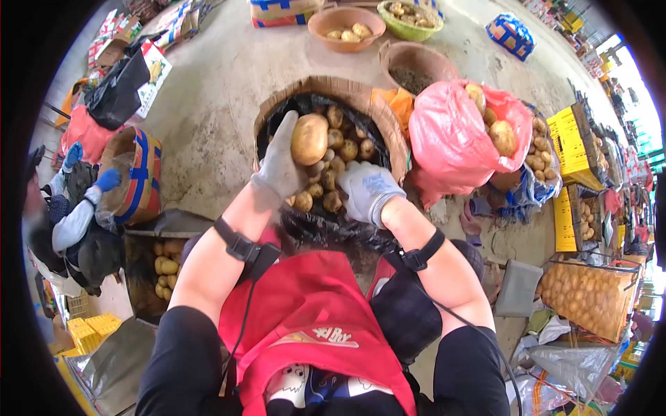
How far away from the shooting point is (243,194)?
11.72 inches

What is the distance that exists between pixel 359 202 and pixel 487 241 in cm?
82.3

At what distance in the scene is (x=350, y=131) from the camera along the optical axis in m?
0.78

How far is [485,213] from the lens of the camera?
816 mm

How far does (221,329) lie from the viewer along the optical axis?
1.129 ft

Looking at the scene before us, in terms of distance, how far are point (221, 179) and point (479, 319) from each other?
96.8cm

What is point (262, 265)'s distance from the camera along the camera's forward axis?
32.2cm

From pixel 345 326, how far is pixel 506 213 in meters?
0.98

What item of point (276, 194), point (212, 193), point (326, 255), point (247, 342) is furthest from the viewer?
point (212, 193)

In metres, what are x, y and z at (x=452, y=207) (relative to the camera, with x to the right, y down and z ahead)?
(0.454, -0.052, 0.843)

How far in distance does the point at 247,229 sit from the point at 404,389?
31.1 cm

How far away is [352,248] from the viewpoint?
798mm

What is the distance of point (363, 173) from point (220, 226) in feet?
0.79

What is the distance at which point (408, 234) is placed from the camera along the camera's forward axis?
0.32 metres

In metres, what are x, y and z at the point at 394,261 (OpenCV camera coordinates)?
(0.085, 0.074, 0.370)

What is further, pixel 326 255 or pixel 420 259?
pixel 326 255

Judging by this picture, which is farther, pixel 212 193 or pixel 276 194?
pixel 212 193

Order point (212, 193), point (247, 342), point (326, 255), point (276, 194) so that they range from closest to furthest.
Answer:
1. point (276, 194)
2. point (247, 342)
3. point (326, 255)
4. point (212, 193)

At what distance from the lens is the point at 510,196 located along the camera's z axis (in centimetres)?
74.8

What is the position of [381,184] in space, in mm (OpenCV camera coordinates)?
(55, -57, 337)

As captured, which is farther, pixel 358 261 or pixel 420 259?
pixel 358 261

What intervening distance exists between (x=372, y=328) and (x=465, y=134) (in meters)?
0.46

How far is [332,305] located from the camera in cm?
44.8
